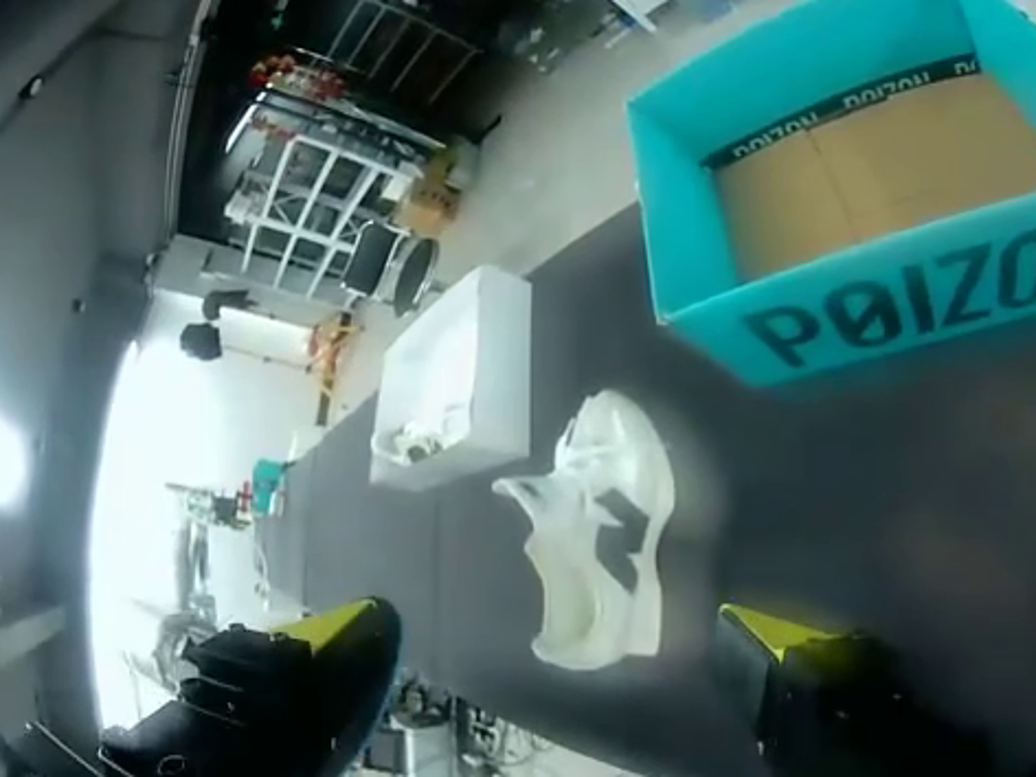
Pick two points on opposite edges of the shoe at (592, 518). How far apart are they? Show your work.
True size ≈ 23.6 cm
Edge pixels: (569, 425), (626, 653)
Apparent size = √((626 − 569)² + (653 − 425)²) = 235 px
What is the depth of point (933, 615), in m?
0.244
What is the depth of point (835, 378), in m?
0.343
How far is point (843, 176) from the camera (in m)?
0.337
